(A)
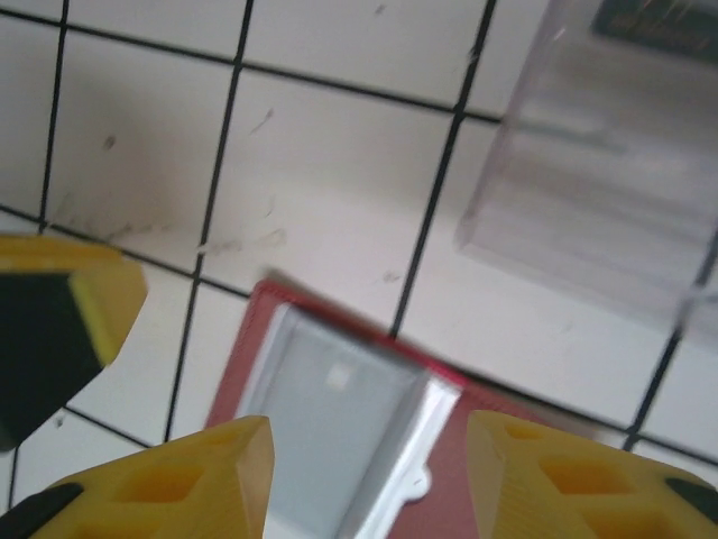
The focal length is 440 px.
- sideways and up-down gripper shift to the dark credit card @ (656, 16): right: 10cm; up: 8cm
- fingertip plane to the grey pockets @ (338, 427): 8cm
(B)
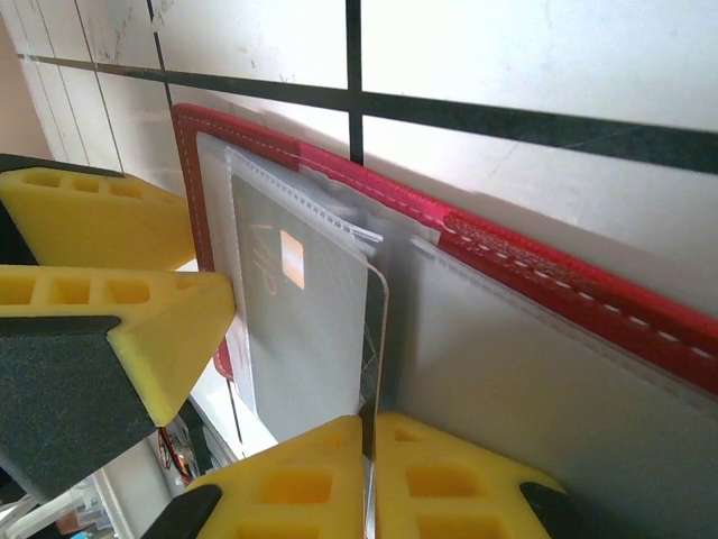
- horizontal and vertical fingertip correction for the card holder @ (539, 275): right: 2cm; up: 5cm
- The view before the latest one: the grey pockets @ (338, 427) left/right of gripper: left
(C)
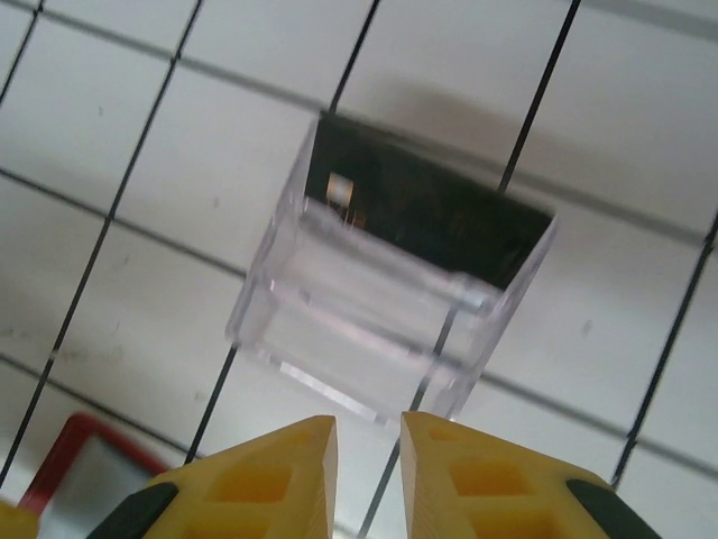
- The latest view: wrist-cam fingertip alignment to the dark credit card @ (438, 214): right: 3cm; up: 2cm
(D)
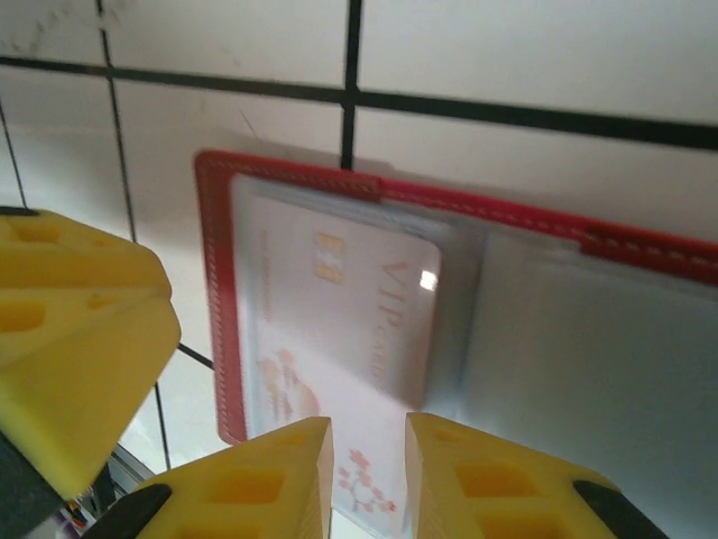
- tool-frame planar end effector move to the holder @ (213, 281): left: 5cm; up: 1cm
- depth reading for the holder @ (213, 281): 14cm
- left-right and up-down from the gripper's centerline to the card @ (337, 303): left: 1cm; up: 2cm
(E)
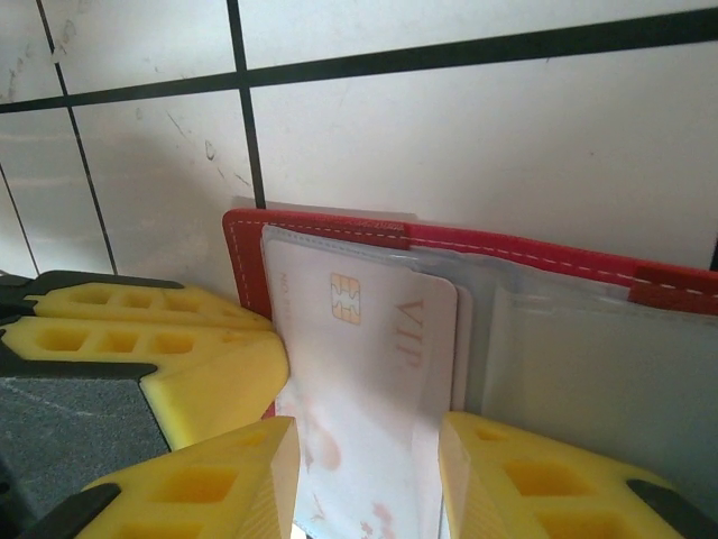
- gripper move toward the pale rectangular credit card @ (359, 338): left: 0cm; up: 1cm; forward: 2cm
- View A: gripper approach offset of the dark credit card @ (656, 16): 10cm
